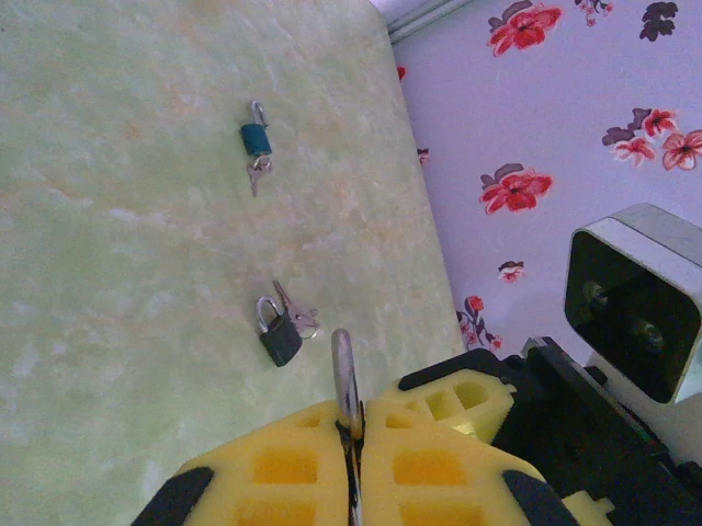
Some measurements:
Query: Which of the dark padlock seen at column 281, row 340 or the small teal padlock seen at column 255, row 136 sits with a smaller gap to the image's upper border?
Result: The small teal padlock
Query: Scanning this photo from bottom to top, which of the dark padlock seen at column 281, row 340 or the small teal padlock seen at column 255, row 136 do you reach last?
Result: The small teal padlock
